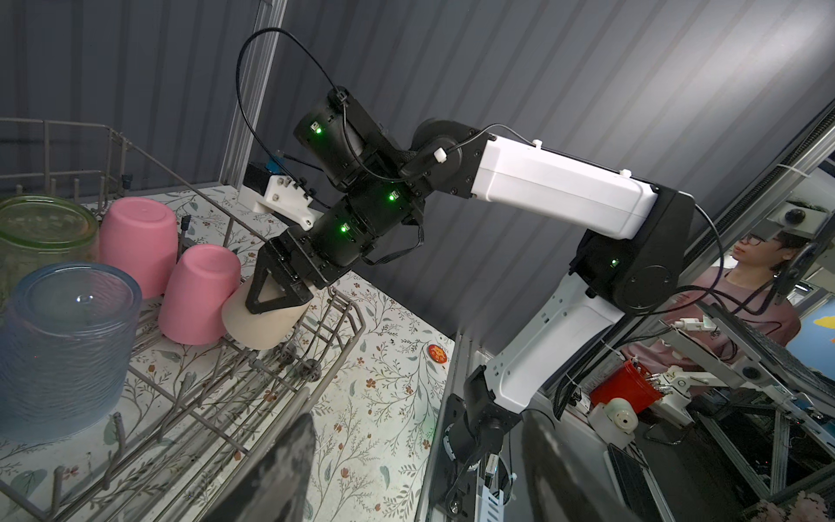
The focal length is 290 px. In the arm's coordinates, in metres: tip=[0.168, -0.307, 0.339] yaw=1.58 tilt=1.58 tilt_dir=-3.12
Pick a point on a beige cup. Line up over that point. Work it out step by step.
Beige cup: at (259, 330)
Where the gripper would land: below the picture
Error right in the picture ≈ -0.103 m
Error up in the picture ≈ 0.209 m
Picture right, in the arm's axes = (cos(yaw), sin(yaw)) = (cos(1.58), sin(1.58)) = (-0.009, 1.000)
Picture up, in the arm's axes = (-sin(yaw), cos(yaw)) = (-1.000, -0.009)
Move = error right · picture right + error up · picture up = -0.103 · (-0.009, 1.000) + 0.209 · (-1.000, -0.009) = (-0.208, -0.105) m
New position = tip + move = (0.168, -0.307) + (-0.208, -0.105) = (-0.040, -0.412) m
Length of the move = √((-0.208)² + (-0.105)²) = 0.233 m
Already lined up (within 0.02 m)? 0.233 ≥ 0.02, so no
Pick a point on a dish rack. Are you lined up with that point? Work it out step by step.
Dish rack: at (158, 473)
Where the gripper would land: below the picture
Error right in the picture ≈ -0.133 m
Error up in the picture ≈ 0.118 m
Picture right, in the arm's axes = (cos(yaw), sin(yaw)) = (cos(1.58), sin(1.58)) = (-0.009, 1.000)
Picture up, in the arm's axes = (-sin(yaw), cos(yaw)) = (-1.000, -0.009)
Move = error right · picture right + error up · picture up = -0.133 · (-0.009, 1.000) + 0.118 · (-1.000, -0.009) = (-0.117, -0.134) m
New position = tip + move = (0.168, -0.307) + (-0.117, -0.134) = (0.051, -0.441) m
Length of the move = √((-0.117)² + (-0.134)²) = 0.178 m
Lined up (within 0.02 m)? 0.178 ≥ 0.02, so no
